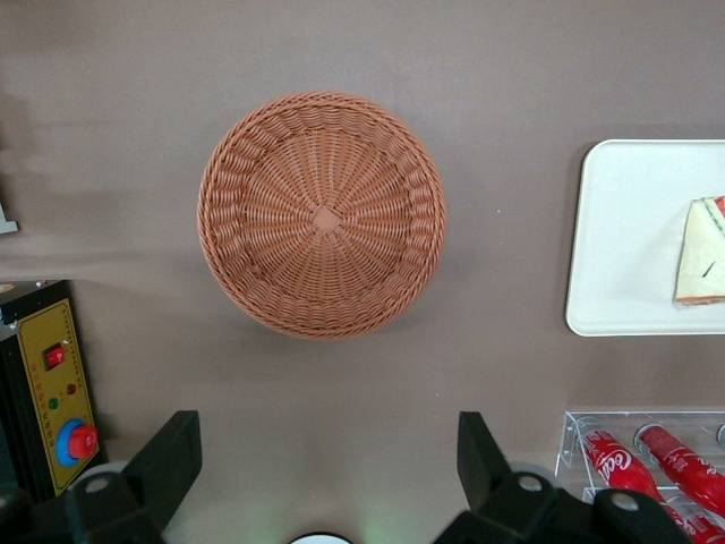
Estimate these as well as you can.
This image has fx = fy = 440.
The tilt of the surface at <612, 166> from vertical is 89°.
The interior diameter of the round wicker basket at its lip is 27.4 centimetres.
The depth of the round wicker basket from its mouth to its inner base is 4.6 centimetres.
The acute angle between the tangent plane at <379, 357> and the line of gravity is 90°.
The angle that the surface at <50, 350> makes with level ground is 89°.
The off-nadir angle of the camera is 13°.
